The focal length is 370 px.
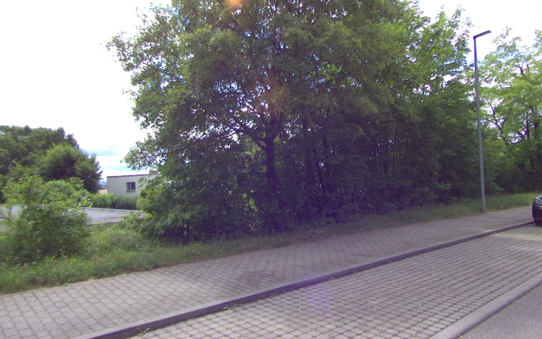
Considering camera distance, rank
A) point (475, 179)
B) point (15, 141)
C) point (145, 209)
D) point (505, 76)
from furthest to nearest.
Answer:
point (15, 141) → point (505, 76) → point (475, 179) → point (145, 209)

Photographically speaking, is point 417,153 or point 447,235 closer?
point 447,235

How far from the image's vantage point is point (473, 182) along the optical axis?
56.4ft

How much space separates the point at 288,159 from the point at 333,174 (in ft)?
5.38

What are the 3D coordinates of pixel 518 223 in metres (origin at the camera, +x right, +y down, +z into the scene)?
(6.61, 1.39, 10.13)

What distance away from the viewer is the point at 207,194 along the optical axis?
912cm

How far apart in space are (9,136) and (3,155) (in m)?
3.53

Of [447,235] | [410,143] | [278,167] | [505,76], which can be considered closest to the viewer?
[447,235]

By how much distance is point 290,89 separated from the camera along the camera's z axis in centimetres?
701

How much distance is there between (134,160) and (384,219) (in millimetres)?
6669

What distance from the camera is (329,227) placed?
30.0ft

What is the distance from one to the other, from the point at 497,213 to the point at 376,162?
4.07 meters

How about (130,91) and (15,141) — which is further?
(15,141)

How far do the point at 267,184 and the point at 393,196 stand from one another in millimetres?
6834

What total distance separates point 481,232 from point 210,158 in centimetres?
636

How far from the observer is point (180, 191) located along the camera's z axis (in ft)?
28.0

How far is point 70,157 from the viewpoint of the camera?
41.6m

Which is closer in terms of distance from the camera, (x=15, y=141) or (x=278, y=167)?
(x=278, y=167)

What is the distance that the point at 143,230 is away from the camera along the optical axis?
766 cm

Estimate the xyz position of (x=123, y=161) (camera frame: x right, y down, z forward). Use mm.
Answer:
(-3350, -170, 8407)

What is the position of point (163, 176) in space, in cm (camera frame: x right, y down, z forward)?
(-258, 17, 894)

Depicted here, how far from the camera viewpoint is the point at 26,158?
143ft

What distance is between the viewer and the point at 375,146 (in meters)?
12.8
